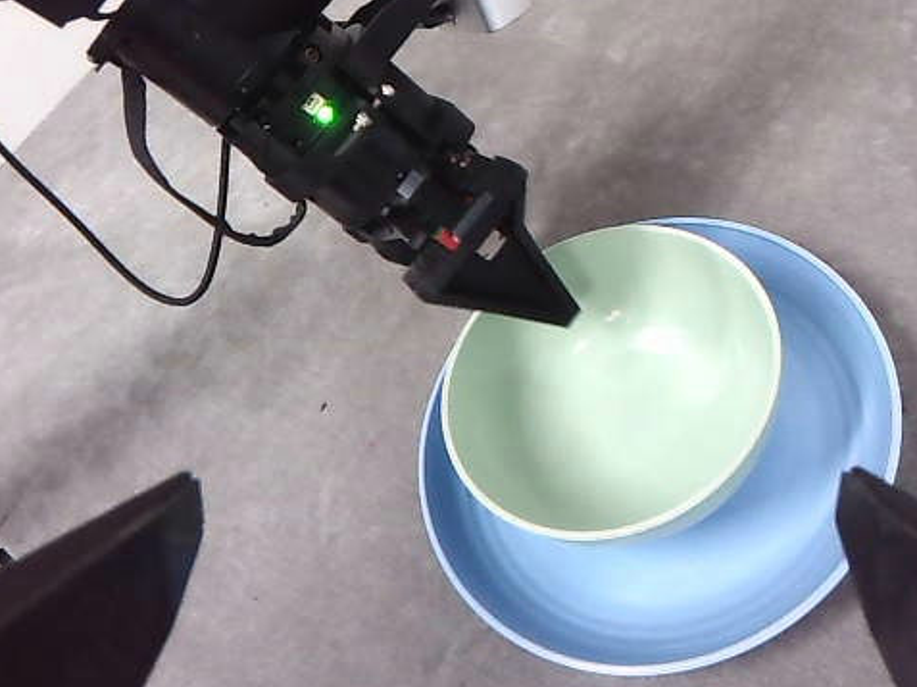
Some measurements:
The blue plate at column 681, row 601: lateral and vertical shift needed to align the TCP, in centimetres? Number only. Use signs: + is left and up.
(-6.0, -15.4)

Forward distance along the gripper's pointing direction, fingertips to the blue plate, in centimetres? Number only.
15.6

Determine the left-right offset of the green bowl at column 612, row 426 from the fingertips. In centimetres, please. Number only. Use signs: + is left.
-4.0

How far must the end effector move forward until its tips are level with the green bowl, in centimetres? Number only.
22.2

